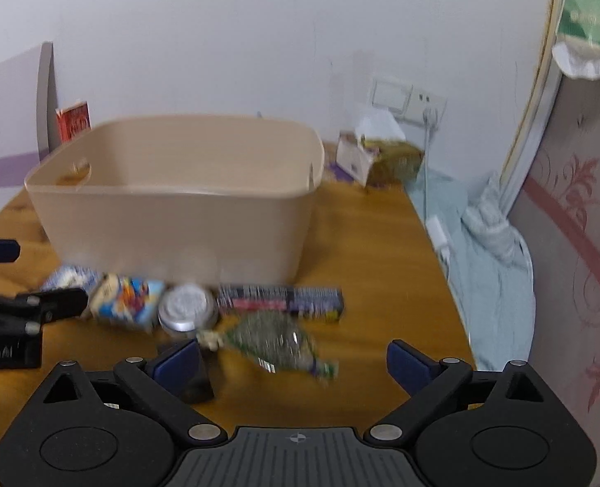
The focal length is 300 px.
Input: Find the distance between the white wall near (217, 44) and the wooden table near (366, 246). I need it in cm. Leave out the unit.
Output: 51.2
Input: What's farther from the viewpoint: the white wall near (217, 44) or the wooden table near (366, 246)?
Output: white wall
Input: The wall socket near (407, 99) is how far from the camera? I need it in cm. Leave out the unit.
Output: 58.3
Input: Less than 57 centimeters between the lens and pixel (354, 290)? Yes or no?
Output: Yes.
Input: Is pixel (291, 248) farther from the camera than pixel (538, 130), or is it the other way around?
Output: pixel (538, 130)
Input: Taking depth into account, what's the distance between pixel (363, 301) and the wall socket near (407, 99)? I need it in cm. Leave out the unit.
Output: 49.3
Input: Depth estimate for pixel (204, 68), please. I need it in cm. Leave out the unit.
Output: 56.0
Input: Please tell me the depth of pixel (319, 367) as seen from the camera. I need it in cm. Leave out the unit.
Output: 23.1
